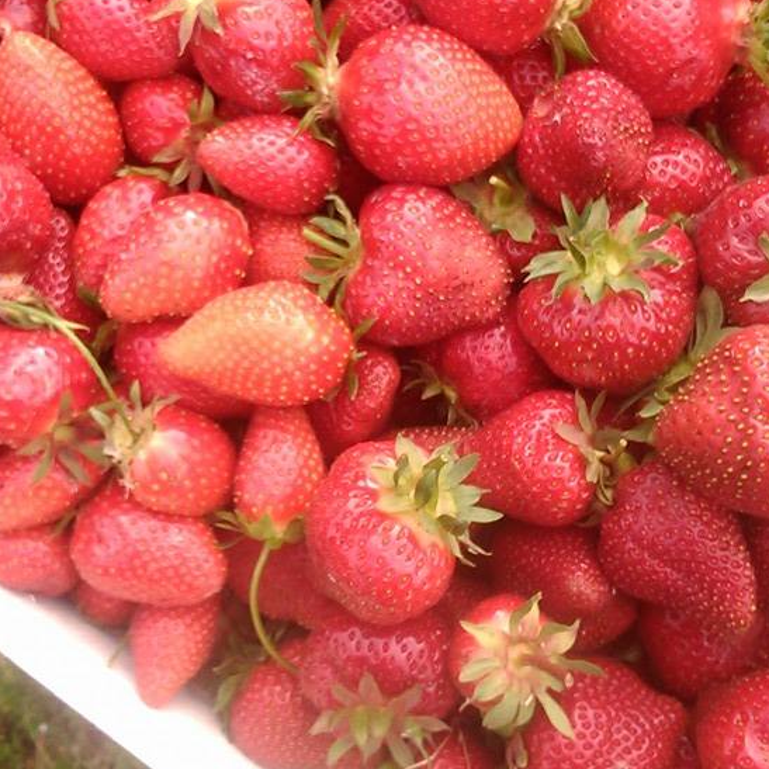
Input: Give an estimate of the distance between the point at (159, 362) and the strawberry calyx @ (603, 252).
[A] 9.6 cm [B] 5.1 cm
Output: [A] 9.6 cm
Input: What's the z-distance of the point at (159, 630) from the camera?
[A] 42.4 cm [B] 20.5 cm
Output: [A] 42.4 cm
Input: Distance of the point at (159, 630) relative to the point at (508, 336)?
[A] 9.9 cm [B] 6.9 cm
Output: [A] 9.9 cm
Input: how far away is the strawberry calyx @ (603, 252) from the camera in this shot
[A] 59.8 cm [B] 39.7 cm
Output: [B] 39.7 cm
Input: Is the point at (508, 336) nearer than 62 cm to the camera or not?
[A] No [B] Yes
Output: [B] Yes
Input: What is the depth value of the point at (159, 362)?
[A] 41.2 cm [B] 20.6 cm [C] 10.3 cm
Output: [A] 41.2 cm
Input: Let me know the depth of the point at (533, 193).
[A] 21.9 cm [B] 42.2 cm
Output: [B] 42.2 cm
